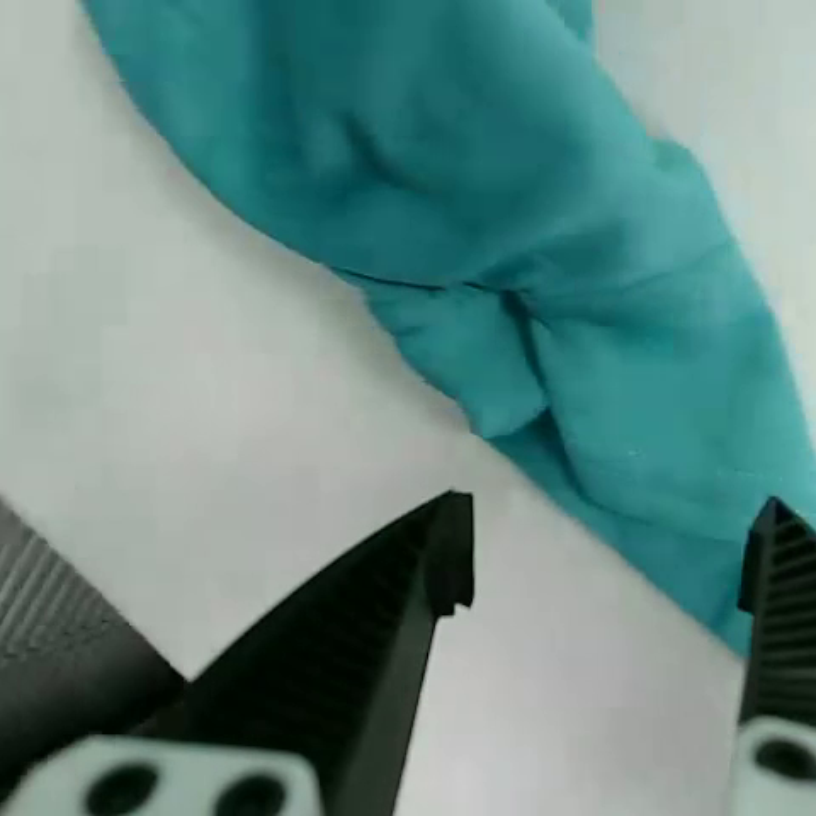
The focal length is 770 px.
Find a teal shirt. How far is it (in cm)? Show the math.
Position in the image: (527, 289)
Edge pixels: (399, 349), (623, 103)
Size in pixels = √((623 − 399)² + (349 − 103)²) = 333 px
Real size ≈ 7.7 cm
Depth = focal length × real size ÷ size in pixels = 770 × 7.7 ÷ 333 = 17.8 cm
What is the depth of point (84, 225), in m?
0.242
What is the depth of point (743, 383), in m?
0.182
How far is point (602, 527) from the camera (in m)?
0.199
